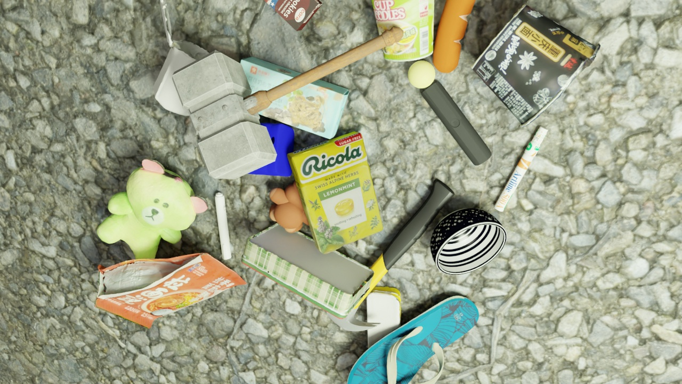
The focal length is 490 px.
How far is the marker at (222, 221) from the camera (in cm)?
90.4
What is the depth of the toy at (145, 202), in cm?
87.4
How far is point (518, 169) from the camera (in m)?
0.755
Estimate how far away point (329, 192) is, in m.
0.776
